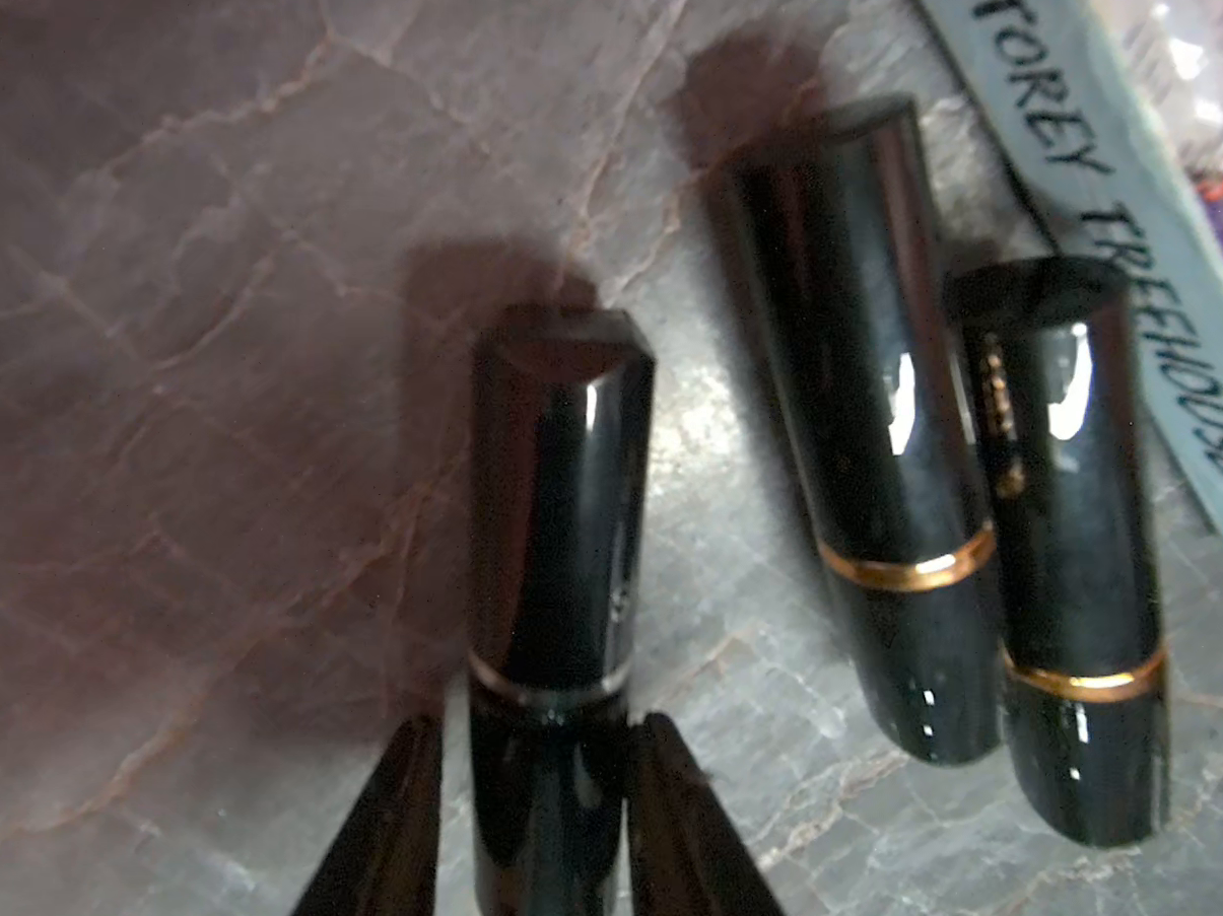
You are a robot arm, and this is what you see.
Prompt: To bring the glossy black lipstick tube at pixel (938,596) over to the black gold-banded lipstick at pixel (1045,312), does the robot need to move it down or up in the image?
(A) down (B) up
Response: B

Prompt: Which horizontal direction should the black gold-banded lipstick be moved so that it is in the centre of the image, not off to one side?
(A) left (B) right
Response: A

Prompt: Camera stays still; the glossy black lipstick tube moves. Right or left to be horizontally centred?
(A) right (B) left
Response: B

